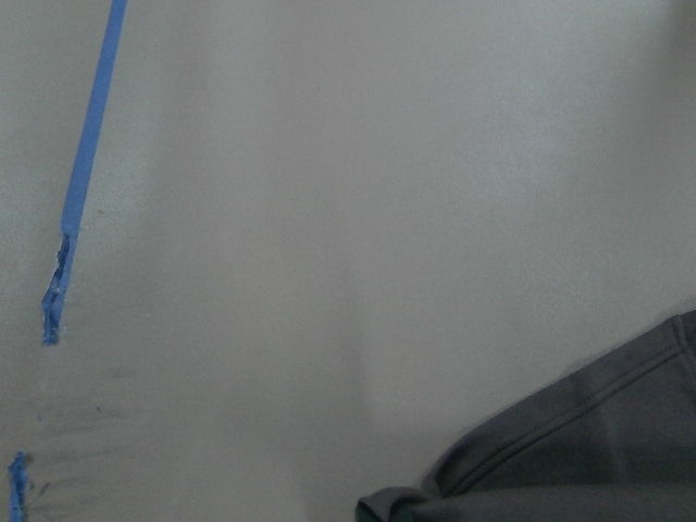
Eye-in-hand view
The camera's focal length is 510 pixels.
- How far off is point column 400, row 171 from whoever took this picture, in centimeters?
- About 26 centimeters.
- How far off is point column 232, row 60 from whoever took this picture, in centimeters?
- About 29 centimeters.
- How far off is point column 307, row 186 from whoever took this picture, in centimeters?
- About 26 centimeters.
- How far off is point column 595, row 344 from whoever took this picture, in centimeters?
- About 23 centimeters.
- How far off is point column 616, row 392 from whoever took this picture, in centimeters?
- About 22 centimeters.
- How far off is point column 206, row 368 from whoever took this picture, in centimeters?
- About 22 centimeters.
